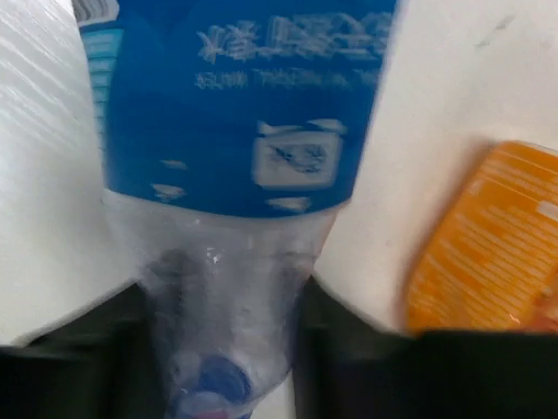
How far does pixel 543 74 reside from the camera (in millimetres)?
178

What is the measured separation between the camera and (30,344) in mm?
69

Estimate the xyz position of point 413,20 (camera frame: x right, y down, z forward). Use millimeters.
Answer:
(48, -67, 157)

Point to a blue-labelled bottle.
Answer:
[240, 92]

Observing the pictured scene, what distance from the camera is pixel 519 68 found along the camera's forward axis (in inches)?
6.85

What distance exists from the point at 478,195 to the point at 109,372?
0.135 m

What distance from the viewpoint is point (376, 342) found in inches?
2.97

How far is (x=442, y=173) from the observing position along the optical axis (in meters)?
0.179

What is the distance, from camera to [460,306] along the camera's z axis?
153mm

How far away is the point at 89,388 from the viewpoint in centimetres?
6.5

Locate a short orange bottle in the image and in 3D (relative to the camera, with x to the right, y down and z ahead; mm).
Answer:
[503,246], at (73, 12, 144)

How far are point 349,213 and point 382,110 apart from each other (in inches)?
1.62

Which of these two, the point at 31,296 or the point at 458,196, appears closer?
the point at 31,296

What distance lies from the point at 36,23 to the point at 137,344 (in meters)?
0.102

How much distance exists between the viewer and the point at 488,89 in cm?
17.3

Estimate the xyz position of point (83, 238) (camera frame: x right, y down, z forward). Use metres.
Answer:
(-0.070, 0.010, 0.149)

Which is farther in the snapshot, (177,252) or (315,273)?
(315,273)

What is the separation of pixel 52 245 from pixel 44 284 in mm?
16

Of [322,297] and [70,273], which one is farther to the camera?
[70,273]
